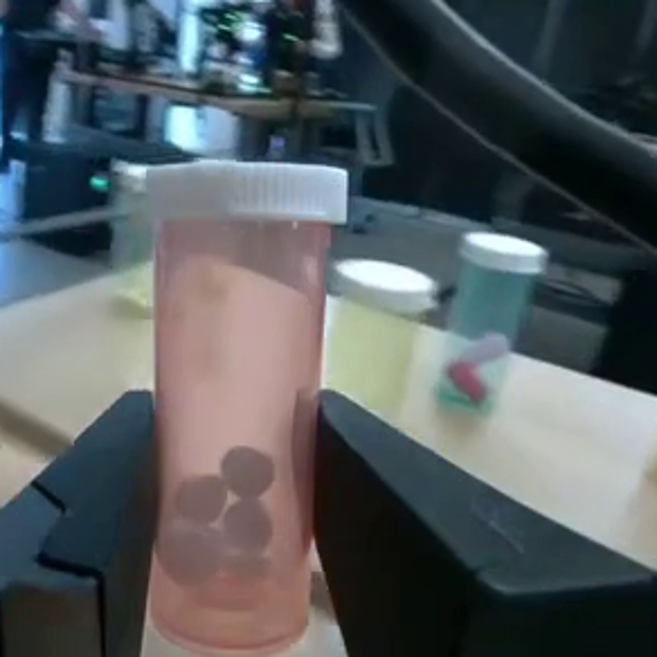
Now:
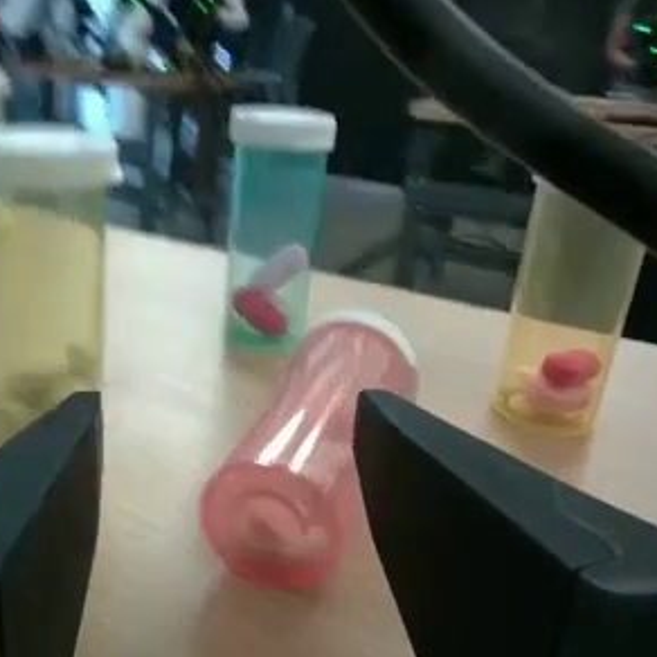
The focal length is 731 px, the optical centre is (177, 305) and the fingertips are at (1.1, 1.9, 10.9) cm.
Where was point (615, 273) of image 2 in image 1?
out of view
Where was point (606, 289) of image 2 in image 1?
out of view
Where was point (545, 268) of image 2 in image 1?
out of view
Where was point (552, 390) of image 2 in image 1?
out of view
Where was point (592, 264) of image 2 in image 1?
out of view
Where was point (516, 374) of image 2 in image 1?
out of view
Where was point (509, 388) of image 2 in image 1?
out of view
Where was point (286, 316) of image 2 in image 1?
[487, 387]
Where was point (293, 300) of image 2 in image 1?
[493, 375]
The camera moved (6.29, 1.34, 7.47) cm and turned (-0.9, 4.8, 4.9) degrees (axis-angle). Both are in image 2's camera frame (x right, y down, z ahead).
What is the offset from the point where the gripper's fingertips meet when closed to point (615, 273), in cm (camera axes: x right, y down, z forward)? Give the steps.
In image 1: out of view, so can't triangulate
Depth by eye ≈ 15.0 cm
Right of the camera = (x - centre x) * depth / focal length = (615 - 177) * 15.0 / 731 = 9.0 cm
Down from the camera = (y - centre y) * depth / focal length = (273 - 305) * 15.0 / 731 = -0.7 cm
Offset = (right, down, depth) - fingertips = (9.0, -0.7, 15.0) - (1.1, 1.9, 10.9) = (7.9, -2.6, 4.1) cm
Would the fingertips close on that exact spot? no
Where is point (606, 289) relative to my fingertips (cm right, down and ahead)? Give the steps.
In image 1: out of view, so can't triangulate
Depth by eye ≈ 15.2 cm
Right of the camera = (x - centre x) * depth / focal length = (606 - 177) * 15.2 / 731 = 8.9 cm
Down from the camera = (y - centre y) * depth / focal length = (289 - 305) * 15.2 / 731 = -0.3 cm
Offset = (right, down, depth) - fingertips = (8.9, -0.3, 15.2) - (1.1, 1.9, 10.9) = (7.8, -2.2, 4.3) cm
Would the fingertips close on that exact spot? no
